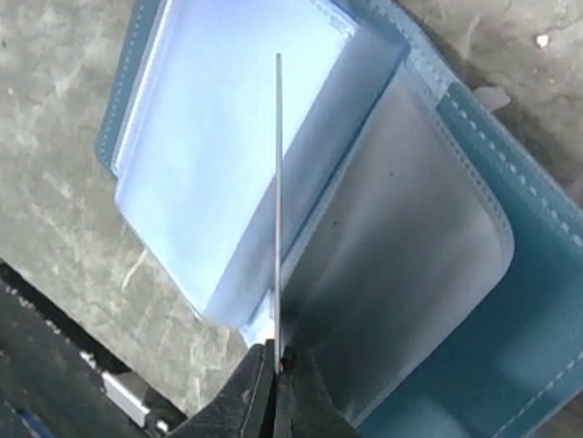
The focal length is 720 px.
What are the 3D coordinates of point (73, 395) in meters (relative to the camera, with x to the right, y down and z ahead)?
(-0.093, 0.076, 0.304)

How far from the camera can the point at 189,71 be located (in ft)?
0.611

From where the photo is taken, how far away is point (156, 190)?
20.6cm

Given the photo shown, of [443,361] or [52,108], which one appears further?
[52,108]

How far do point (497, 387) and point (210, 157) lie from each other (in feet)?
0.296

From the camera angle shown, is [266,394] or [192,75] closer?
[266,394]

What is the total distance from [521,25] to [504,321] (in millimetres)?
58

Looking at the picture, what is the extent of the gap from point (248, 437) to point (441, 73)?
0.086m

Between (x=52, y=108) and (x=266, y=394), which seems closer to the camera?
(x=266, y=394)

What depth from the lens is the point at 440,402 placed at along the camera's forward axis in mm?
159

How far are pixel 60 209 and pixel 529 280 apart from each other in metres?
0.201

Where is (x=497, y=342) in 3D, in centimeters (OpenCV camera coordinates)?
(4.3, 2.6, 14.6)

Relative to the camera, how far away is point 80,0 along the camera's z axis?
248mm

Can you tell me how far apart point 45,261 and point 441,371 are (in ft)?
0.656

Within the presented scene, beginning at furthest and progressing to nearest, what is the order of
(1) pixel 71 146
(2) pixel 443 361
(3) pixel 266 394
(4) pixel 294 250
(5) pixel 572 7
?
(1) pixel 71 146 > (4) pixel 294 250 > (2) pixel 443 361 > (5) pixel 572 7 > (3) pixel 266 394

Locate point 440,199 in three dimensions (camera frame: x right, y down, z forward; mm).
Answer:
(30, -4, 146)

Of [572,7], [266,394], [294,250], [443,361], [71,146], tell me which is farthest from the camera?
[71,146]

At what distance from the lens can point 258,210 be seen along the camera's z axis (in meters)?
0.175

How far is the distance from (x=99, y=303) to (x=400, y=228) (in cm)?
16.0

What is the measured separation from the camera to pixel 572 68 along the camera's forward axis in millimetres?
135

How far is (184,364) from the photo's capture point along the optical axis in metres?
0.243

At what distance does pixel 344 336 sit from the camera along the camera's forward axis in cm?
16.9

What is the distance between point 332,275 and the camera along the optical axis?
0.169 meters
